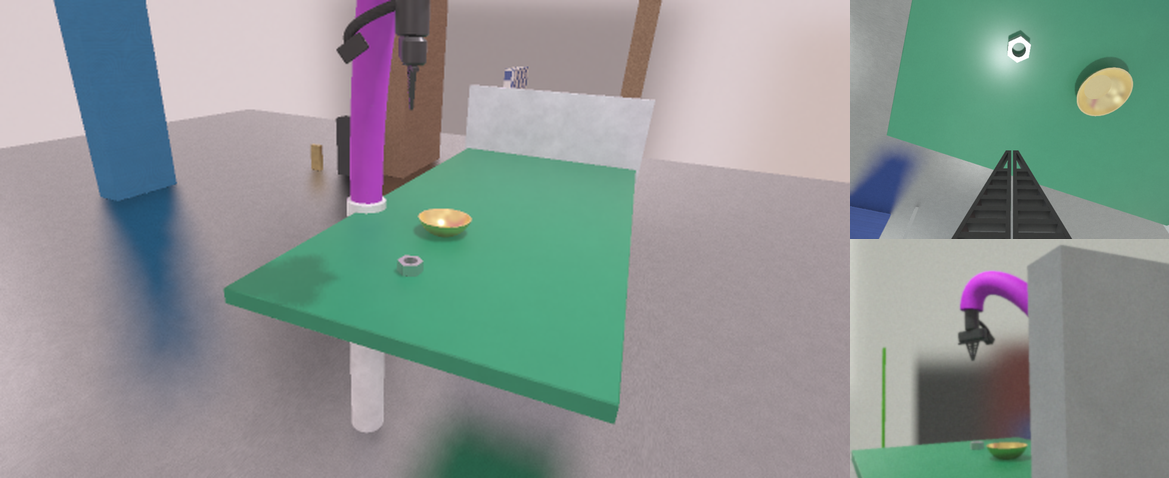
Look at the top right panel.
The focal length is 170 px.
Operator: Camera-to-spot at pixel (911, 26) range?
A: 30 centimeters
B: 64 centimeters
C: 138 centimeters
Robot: A
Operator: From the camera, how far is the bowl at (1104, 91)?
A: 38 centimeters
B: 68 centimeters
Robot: A
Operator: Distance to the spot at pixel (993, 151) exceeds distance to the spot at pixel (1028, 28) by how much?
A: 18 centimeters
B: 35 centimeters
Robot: A
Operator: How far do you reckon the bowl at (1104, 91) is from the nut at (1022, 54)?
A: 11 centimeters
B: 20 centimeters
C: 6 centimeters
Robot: B
